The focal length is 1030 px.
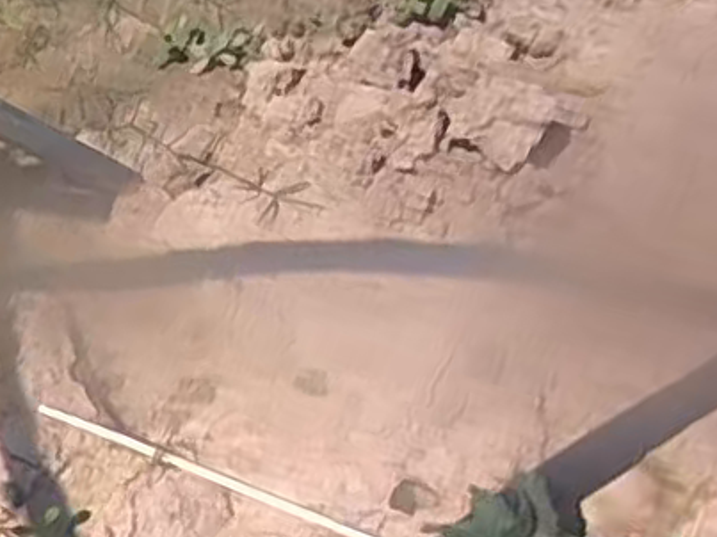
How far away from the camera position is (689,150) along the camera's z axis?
772 mm

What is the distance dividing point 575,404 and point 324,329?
0.158 meters

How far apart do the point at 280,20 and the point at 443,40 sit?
13.6cm

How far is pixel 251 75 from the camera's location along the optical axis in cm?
81.9

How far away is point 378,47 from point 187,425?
0.314 meters

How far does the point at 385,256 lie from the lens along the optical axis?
689mm

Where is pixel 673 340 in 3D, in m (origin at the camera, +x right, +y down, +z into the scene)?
(0.186, 0.045, 0.713)

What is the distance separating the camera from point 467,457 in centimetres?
66.0

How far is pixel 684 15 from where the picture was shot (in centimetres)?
86.6

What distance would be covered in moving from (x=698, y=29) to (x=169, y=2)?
1.343 ft

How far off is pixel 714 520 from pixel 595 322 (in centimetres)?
13.2

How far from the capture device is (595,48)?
2.753 ft

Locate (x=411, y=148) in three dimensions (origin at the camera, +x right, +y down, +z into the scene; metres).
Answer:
(0.030, -0.079, 0.712)

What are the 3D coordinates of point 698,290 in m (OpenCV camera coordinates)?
(0.204, 0.014, 0.728)

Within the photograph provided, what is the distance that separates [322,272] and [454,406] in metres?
0.115

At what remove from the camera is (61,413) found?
0.620 metres

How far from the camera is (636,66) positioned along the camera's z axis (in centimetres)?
82.1

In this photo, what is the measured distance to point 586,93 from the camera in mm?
798
